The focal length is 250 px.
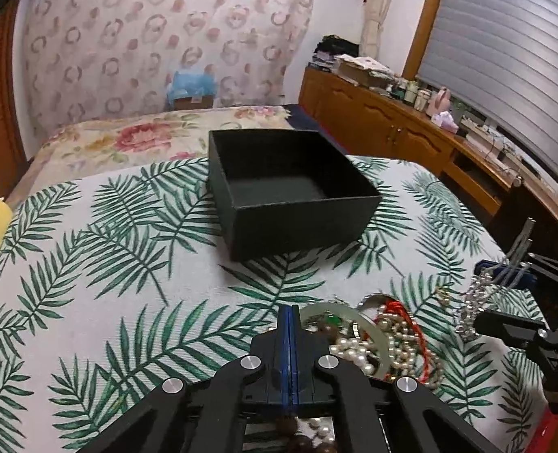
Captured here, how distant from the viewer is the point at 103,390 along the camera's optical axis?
0.332ft

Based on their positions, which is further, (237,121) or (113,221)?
(237,121)

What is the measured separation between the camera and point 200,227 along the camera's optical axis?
0.705 ft

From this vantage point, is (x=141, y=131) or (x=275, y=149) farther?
(x=141, y=131)

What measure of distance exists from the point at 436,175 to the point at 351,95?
860 millimetres

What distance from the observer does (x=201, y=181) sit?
0.265 metres

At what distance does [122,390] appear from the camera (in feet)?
0.346

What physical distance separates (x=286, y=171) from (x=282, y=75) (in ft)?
6.655

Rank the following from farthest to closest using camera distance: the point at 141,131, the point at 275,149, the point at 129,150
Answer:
the point at 141,131 > the point at 129,150 > the point at 275,149

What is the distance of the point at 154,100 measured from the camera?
160.1 centimetres

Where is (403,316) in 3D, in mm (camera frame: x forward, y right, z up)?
(166, 96, -68)

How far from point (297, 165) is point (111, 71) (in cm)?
191.7

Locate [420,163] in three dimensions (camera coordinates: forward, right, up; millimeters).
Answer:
(1218, 789, 376)

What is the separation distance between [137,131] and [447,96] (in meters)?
1.754

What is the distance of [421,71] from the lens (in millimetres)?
1430

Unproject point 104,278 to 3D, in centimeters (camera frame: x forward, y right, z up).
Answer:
(15.9, -13.8, -3.7)

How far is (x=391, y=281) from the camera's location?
20.6 centimetres

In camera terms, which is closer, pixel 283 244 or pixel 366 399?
pixel 366 399

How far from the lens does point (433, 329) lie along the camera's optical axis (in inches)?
6.84

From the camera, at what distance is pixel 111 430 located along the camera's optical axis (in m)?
0.037

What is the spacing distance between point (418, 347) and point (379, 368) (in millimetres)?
58

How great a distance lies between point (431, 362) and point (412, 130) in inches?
55.88

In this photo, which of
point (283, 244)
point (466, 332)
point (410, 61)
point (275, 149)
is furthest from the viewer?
point (410, 61)
